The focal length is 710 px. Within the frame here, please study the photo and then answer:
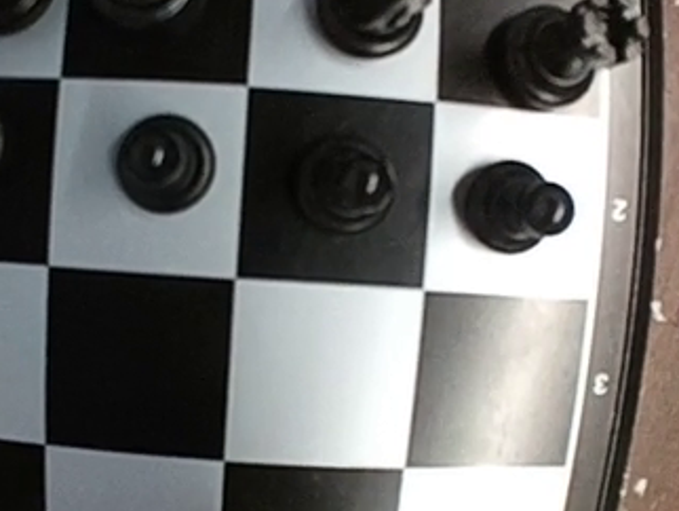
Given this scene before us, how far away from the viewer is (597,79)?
0.122m

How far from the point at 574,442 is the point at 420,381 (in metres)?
0.033

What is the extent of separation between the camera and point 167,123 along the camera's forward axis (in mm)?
107

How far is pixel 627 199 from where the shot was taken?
0.124 m

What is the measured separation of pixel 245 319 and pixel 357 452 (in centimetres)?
3.0

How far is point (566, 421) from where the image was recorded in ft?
0.410

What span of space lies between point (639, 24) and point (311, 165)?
2.16 inches

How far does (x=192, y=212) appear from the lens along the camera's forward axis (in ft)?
0.373

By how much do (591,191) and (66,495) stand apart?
0.108m

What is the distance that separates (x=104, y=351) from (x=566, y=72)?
0.089 m

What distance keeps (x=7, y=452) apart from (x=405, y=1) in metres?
0.100

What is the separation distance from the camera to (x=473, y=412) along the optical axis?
12.2 centimetres

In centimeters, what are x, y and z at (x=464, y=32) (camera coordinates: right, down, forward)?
(2.2, -3.8, 11.8)

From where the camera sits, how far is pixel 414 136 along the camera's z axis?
0.118 metres

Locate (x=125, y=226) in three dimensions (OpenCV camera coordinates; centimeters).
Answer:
(-3.5, -0.5, 11.2)

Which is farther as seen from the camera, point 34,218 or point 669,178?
point 669,178

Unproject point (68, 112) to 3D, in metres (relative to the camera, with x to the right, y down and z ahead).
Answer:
(-0.044, -0.024, 0.110)

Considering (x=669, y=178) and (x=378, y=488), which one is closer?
(x=378, y=488)

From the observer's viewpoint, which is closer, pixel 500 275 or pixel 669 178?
pixel 500 275

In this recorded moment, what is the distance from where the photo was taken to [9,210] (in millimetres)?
110

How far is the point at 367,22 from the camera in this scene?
4.10 inches
